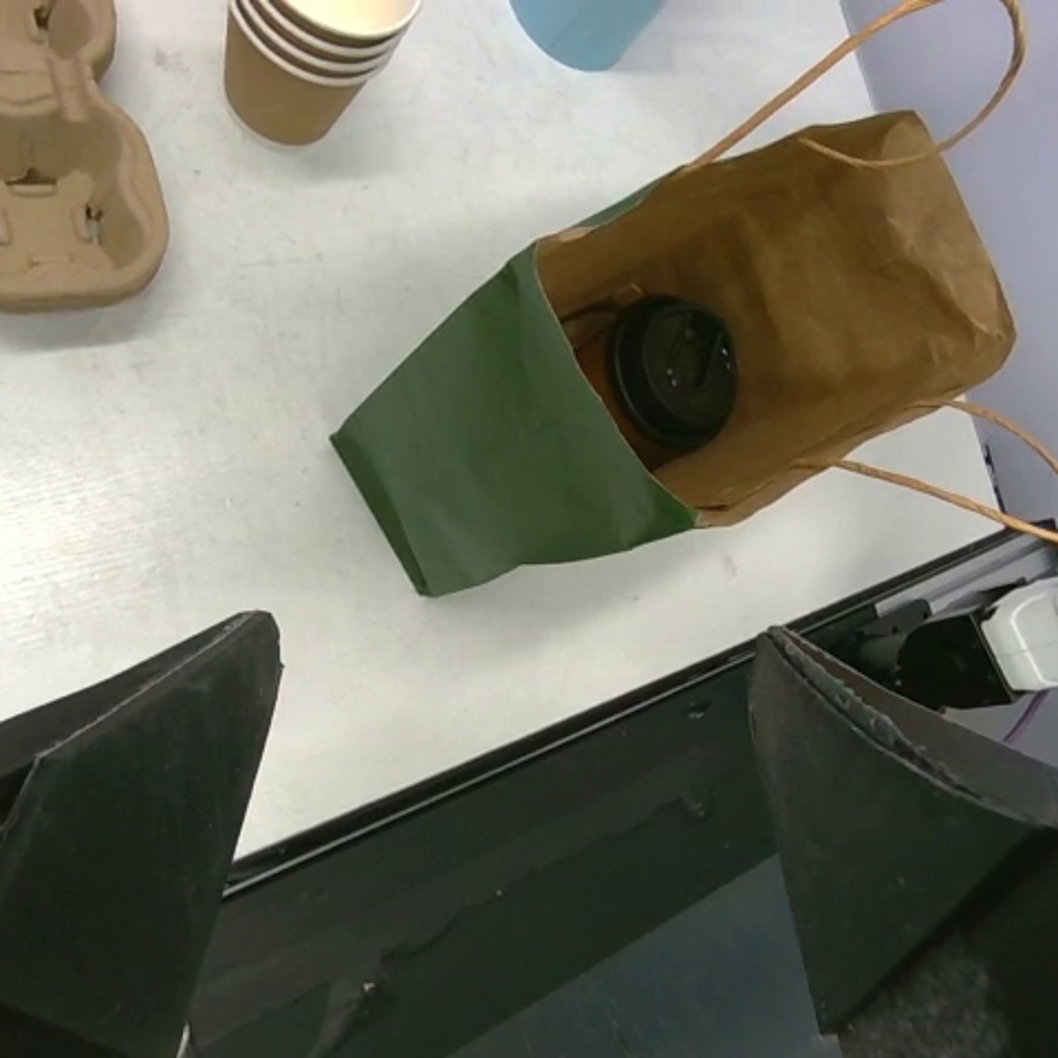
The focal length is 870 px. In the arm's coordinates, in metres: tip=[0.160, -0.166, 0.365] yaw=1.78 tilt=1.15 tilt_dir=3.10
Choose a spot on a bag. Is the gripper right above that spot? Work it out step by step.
Bag: at (832, 243)
Going straight down, the gripper lands at: (209, 687)
Error right in the picture ≈ 0.242 m
Error up in the picture ≈ 0.215 m
Picture right, in the arm's axes = (cos(yaw), sin(yaw)) = (cos(1.78), sin(1.78)) = (-0.208, 0.978)
Picture up, in the arm's axes = (-sin(yaw), cos(yaw)) = (-0.978, -0.208)
Move = error right × picture right + error up × picture up = 0.242 × (-0.208, 0.978) + 0.215 × (-0.978, -0.208) = (-0.261, 0.192) m
New position = tip + move = (0.160, -0.166) + (-0.261, 0.192) = (-0.101, 0.026) m
Length of the move = √((-0.261)² + 0.192²) = 0.324 m
Lined up (within 0.02 m)? 0.324 ≥ 0.02, so no
